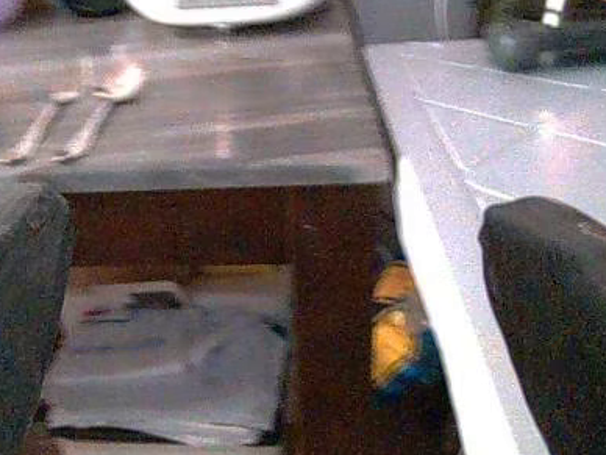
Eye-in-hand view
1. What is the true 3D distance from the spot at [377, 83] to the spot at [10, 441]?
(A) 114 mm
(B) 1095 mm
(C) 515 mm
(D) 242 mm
(C) 515 mm
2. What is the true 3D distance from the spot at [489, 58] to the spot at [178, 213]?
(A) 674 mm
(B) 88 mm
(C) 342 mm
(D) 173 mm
(C) 342 mm
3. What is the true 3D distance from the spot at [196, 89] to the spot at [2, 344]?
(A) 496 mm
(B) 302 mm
(A) 496 mm
